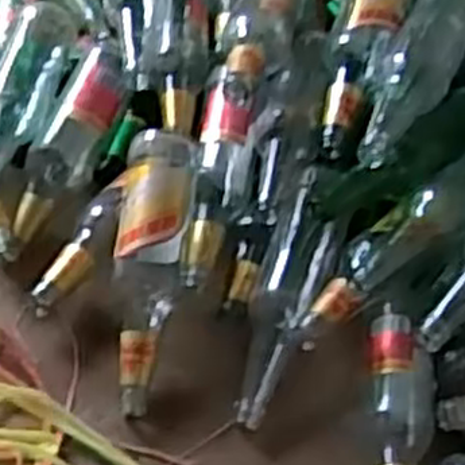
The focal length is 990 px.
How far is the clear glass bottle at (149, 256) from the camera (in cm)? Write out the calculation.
Opposite edges: (165, 130), (127, 418)
Real size ≈ 26.9 cm
Size in the image = sqrt((165 - 127)^2 + (418 - 130)^2) = 290 px
Distance from the camera = focal length * real size / size in the image = 990 * 26.9 / 290 = 91.8 cm
